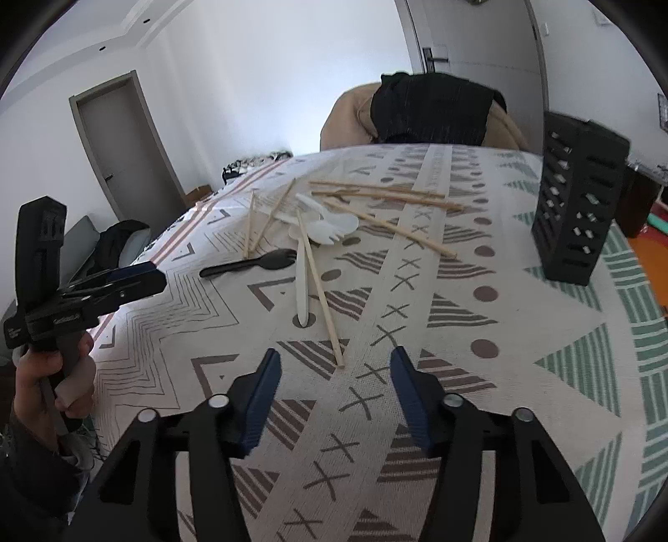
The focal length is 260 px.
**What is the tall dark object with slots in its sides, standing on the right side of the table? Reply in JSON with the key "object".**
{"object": "utensil holder"}

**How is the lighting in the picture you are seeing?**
The room is fairly evenly lit, with a bright patch on the white wall at the back.

**I'm trying to figure out how much farther back the black spork @ 250,264 is than the chopstick @ 322,291. Any idea, in centimeters? Round it.**
5 cm

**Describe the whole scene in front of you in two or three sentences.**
A table covered with a patterned cloth holds a loose pile of wooden sticks and light and dark utensils, with a dark slotted holder standing to the right. On the left, a hand grips a black handheld device, and my own two dark gripper fingers reach in from the bottom. Behind the table are a chair with a black garment over it, white walls and two grey doors.

